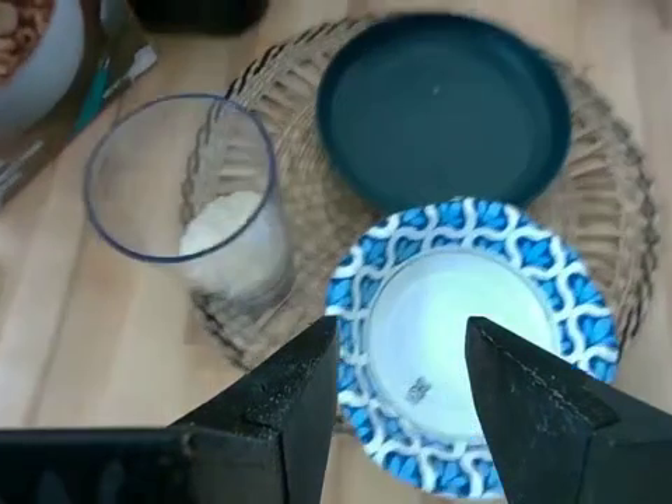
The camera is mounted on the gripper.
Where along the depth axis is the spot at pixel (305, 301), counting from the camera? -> Approximately 34.0 cm
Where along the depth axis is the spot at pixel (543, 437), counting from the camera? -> Approximately 6.7 cm
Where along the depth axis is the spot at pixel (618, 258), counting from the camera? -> Approximately 34.2 cm
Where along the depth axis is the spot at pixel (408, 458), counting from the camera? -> Approximately 25.2 cm
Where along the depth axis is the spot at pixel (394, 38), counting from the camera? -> Approximately 39.0 cm
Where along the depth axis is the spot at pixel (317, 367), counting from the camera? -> Approximately 7.8 cm
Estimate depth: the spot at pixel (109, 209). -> Approximately 21.7 cm
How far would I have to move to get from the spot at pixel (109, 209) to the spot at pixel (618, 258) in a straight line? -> Approximately 35.1 cm
